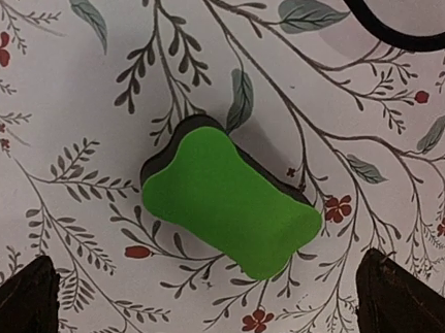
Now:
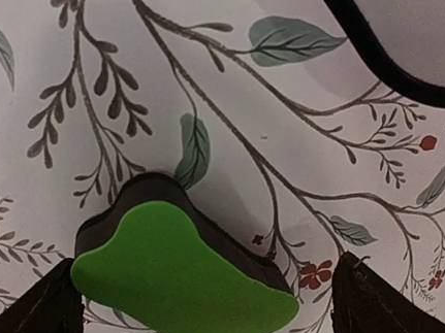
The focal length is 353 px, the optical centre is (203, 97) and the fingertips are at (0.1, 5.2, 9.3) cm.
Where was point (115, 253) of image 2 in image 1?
[175, 172]
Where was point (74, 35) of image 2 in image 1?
[154, 12]
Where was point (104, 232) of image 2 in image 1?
[167, 157]
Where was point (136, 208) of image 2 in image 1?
[191, 133]
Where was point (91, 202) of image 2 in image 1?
[163, 140]
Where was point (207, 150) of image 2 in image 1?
[251, 96]
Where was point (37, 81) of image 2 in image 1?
[125, 46]
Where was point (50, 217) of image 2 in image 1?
[129, 155]
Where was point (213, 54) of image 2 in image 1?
[253, 25]
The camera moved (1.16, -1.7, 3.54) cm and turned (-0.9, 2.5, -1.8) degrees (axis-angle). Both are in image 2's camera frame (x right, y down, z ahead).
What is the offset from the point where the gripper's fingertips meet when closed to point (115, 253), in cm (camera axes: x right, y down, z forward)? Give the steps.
Same point in image 1: (175, 172)
Lens distortion: too large to triangulate
Depth by eye ≈ 8.2 cm
Right of the camera ≈ -2.2 cm
Down from the camera ≈ 4.0 cm
Offset = (right, down, depth) - fingertips = (-2.2, 4.0, 8.2) - (0.1, 5.2, 9.3) = (-2.3, -1.2, -1.1) cm
Between the fingers? maybe
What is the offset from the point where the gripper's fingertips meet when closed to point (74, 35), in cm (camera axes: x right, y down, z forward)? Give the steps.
Same point in image 1: (154, 12)
Lens distortion: small
Corrected for the turn = (154, 12) rotated by (0.9, -2.5, 1.8) degrees = (141, 4)
Disparity in x = 141 - 74 = 67 px
Pixels from centre = 141 - 203 = -62 px
Depth = (focal length · move right - pixels from centre · move ahead) / disparity = (353 · 1.16 - (-62) · 3.54) / 67 = (409.48 - (-219.48)) / 67 = 628.96 / 67 = 9.4 cm
Right of the camera ≈ -3.6 cm
Down from the camera ≈ -1.7 cm
Offset = (right, down, depth) - fingertips = (-3.6, -1.7, 9.4) - (0.1, 5.2, 9.3) = (-3.7, -6.9, 0.1) cm
Between the fingers? no
